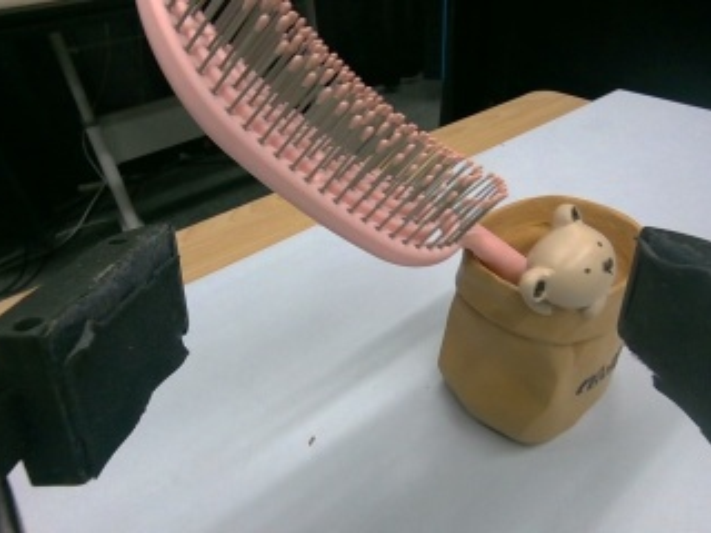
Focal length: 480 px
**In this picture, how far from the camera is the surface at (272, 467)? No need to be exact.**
approximately 21 centimeters

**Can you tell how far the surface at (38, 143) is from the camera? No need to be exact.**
approximately 138 centimeters

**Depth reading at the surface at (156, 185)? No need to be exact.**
approximately 190 centimeters

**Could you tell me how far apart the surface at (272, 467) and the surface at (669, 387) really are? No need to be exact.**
approximately 17 centimeters

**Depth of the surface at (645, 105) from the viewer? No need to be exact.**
approximately 49 centimeters

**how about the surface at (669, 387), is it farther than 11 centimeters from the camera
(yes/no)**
no

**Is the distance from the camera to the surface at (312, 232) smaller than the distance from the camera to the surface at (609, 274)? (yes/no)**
no

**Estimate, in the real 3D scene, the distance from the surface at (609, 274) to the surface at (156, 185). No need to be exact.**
approximately 197 centimeters

